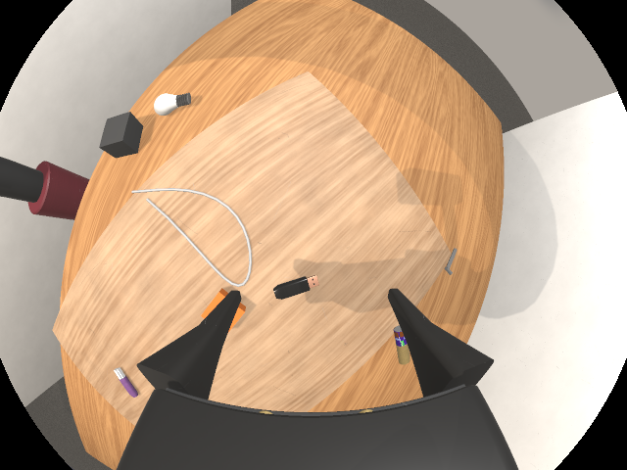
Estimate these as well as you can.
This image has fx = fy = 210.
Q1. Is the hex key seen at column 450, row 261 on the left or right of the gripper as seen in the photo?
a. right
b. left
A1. a

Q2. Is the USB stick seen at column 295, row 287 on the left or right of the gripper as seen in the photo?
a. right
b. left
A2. b

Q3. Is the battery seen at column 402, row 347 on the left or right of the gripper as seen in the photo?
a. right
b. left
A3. a

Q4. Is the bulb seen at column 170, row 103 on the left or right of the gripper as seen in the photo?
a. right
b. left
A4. b

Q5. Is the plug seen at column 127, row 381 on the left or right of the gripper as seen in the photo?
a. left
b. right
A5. a

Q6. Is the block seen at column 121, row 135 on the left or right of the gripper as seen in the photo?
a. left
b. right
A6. a

